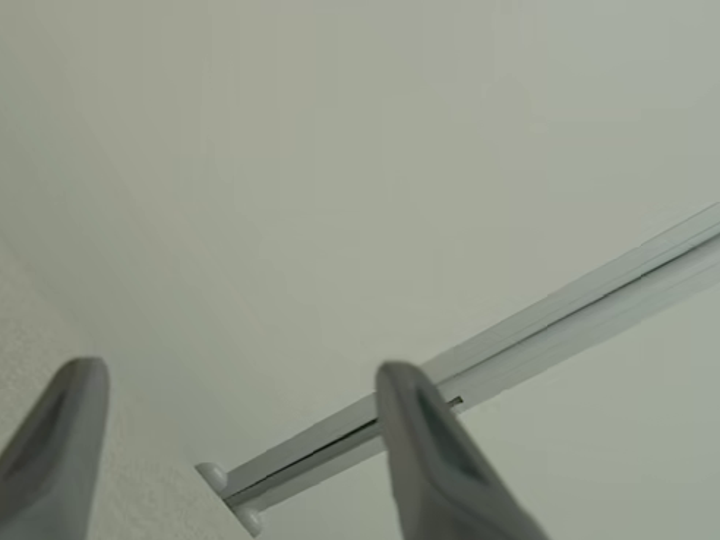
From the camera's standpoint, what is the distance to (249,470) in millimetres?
773

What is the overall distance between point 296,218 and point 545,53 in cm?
26.0

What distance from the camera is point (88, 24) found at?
0.626m

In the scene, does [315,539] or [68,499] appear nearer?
[68,499]

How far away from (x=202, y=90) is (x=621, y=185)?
15.43 inches

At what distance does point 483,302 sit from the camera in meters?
0.729

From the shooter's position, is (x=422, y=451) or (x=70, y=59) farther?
(x=70, y=59)

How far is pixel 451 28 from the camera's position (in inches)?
25.66

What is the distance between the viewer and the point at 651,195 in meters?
0.709

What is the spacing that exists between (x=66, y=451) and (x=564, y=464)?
2.543 feet

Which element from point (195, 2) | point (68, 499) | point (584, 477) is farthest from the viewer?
point (584, 477)

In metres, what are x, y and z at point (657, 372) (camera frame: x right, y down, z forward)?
(0.299, 0.106, 0.764)

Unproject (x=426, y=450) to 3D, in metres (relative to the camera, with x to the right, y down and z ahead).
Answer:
(0.008, 0.022, 0.087)

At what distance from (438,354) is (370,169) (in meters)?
0.202

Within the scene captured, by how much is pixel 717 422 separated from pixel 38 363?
69.7cm

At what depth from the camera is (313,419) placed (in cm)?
75.7

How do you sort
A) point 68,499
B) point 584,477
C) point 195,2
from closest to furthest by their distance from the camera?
point 68,499 < point 195,2 < point 584,477

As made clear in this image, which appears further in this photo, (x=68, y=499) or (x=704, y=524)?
(x=704, y=524)

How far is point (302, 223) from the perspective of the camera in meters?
0.692

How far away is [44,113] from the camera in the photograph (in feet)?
2.114

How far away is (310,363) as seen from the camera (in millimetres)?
737

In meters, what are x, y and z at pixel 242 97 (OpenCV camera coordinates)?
(-0.106, -0.155, 0.654)

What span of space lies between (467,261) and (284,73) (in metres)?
0.246
